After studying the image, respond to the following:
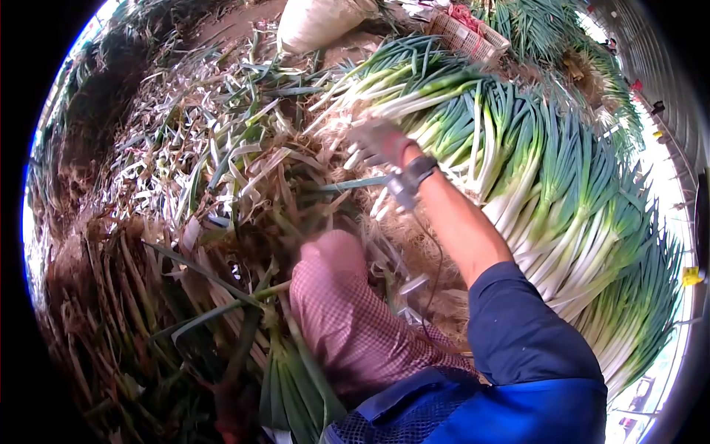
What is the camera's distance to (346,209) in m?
0.812

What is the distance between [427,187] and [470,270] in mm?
138

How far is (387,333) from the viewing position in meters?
0.377

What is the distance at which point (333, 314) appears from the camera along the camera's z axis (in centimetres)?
34.5

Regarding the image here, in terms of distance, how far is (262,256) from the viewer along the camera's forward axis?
2.159 feet

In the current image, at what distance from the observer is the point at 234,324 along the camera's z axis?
424mm

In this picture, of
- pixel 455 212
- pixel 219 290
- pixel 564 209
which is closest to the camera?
pixel 455 212

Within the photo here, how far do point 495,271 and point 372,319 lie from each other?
21.7cm

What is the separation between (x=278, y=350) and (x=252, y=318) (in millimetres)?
98

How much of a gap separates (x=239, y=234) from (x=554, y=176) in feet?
3.153

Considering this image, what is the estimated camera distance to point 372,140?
1.205 feet

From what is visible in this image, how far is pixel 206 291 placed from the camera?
42.9cm

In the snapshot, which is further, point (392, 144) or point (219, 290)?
point (219, 290)

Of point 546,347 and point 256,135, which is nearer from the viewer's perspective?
point 546,347

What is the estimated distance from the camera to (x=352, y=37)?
100.3 centimetres

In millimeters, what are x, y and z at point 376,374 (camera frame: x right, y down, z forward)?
(12, 286, 366)

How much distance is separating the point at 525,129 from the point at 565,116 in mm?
199

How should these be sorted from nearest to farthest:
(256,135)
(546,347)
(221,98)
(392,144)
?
1. (546,347)
2. (392,144)
3. (256,135)
4. (221,98)

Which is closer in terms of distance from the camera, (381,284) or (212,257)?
(212,257)

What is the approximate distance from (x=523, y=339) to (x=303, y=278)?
12.53 inches

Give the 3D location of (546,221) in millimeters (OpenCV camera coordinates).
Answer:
(505, -10, 507)

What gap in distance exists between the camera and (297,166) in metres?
0.770

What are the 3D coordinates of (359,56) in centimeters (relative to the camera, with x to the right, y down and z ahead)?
(-6.4, -97.6, 104.0)
